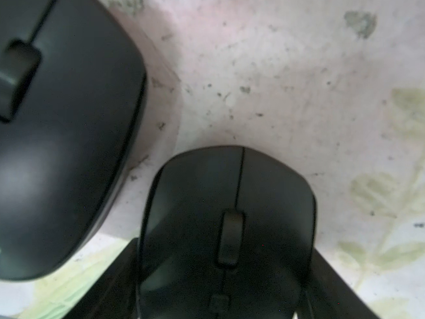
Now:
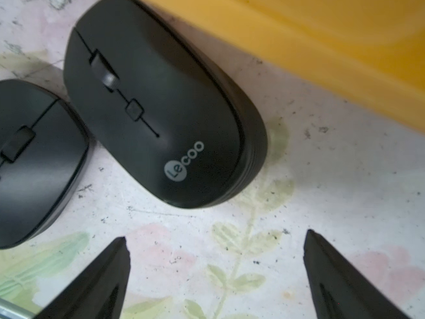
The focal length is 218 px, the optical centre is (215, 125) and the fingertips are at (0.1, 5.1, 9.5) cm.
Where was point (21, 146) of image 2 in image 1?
[17, 86]
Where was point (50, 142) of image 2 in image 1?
[73, 68]
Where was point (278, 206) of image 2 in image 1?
out of view
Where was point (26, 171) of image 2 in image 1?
[43, 135]
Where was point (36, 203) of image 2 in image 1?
[74, 193]
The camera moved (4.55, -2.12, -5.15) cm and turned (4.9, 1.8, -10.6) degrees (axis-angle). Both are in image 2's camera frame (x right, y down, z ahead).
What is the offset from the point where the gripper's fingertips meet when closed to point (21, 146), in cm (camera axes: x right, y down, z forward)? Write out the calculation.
In image 1: (17, 86)
Lens distortion: small
With the camera's turn undone = (17, 86) rotated by (-4.9, -1.8, 10.6) degrees = (17, 67)
Disparity in y = 67 − 146 = -79 px
Pixels from centre = 67 − 125 = -58 px
Depth = (focal length × move down − pixels from centre × move ahead) ÷ disparity = (218 × (-2.12) − (-58) × (-5.15)) ÷ (-79) = (-462.16 − 298.7) ÷ (-79) = -760.86 ÷ (-79) = 9.6 cm
Right of the camera = (x − centre x) × depth ÷ focal length = (21 − 215) × 9.6 ÷ 218 = -8.5 cm
Down from the camera = (y − centre y) × depth ÷ focal length = (146 − 125) × 9.6 ÷ 218 = 0.9 cm
Offset = (right, down, depth) − fingertips = (-8.5, 0.9, 9.6) − (0.1, 5.1, 9.5) = (-8.6, -4.2, 0.1) cm
Between the fingers? no
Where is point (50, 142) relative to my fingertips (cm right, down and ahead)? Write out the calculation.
In image 1: (73, 68)
Lens distortion: small
With the camera's turn undone = (73, 68) rotated by (-4.9, -1.8, 10.6) degrees = (78, 61)
Disparity in y = 61 − 142 = -81 px
Pixels from centre = 61 − 125 = -64 px
Depth = (focal length × move down − pixels from centre × move ahead) ÷ disparity = (218 × (-2.12) − (-64) × (-5.15)) ÷ (-81) = (-462.16 − 329.6) ÷ (-81) = -791.76 ÷ (-81) = 9.8 cm
Right of the camera = (x − centre x) × depth ÷ focal length = (50 − 215) × 9.8 ÷ 218 = -7.4 cm
Down from the camera = (y − centre y) × depth ÷ focal length = (142 − 125) × 9.8 ÷ 218 = 0.8 cm
Offset = (right, down, depth) − fingertips = (-7.4, 0.8, 9.8) − (0.1, 5.1, 9.5) = (-7.5, -4.3, 0.3) cm
Between the fingers? no
